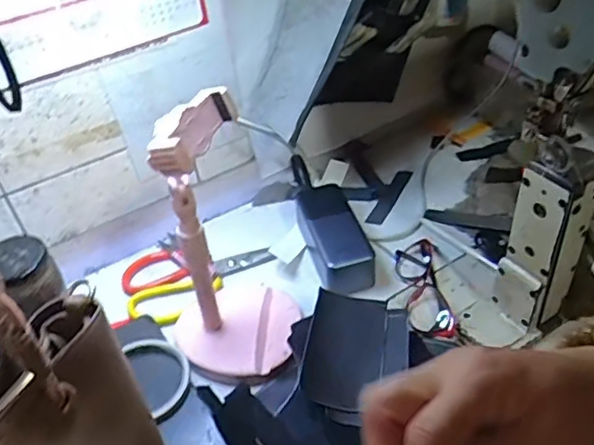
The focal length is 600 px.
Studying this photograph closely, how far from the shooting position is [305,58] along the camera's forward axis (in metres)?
0.586

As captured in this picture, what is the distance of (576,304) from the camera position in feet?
1.833

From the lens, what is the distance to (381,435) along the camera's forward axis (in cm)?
25.2

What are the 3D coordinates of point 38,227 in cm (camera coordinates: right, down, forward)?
(-27.8, 0.5, 64.3)

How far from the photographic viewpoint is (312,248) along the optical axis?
0.649m

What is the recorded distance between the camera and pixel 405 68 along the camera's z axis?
74.3 cm

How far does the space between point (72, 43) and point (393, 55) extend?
0.354 meters

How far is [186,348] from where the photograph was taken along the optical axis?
561 millimetres

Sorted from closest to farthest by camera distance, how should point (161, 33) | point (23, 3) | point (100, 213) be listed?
point (23, 3)
point (161, 33)
point (100, 213)

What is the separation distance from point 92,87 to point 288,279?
281 millimetres

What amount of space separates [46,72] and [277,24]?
0.235 meters

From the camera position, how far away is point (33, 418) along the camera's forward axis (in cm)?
35.0

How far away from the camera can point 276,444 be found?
19.70 inches

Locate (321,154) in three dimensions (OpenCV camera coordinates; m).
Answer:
(0.033, -0.090, 0.792)

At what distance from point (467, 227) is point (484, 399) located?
17.71 inches

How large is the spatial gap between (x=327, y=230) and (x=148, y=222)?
0.229m

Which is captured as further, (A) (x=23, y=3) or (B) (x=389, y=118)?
(B) (x=389, y=118)

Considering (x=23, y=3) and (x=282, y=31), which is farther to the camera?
(x=282, y=31)

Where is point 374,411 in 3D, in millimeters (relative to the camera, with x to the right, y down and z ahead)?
(33, 81, 255)

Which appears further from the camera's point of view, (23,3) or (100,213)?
(100,213)

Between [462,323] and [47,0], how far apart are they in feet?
1.590

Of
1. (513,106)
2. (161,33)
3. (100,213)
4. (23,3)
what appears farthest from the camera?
(513,106)

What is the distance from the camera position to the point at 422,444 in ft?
0.756
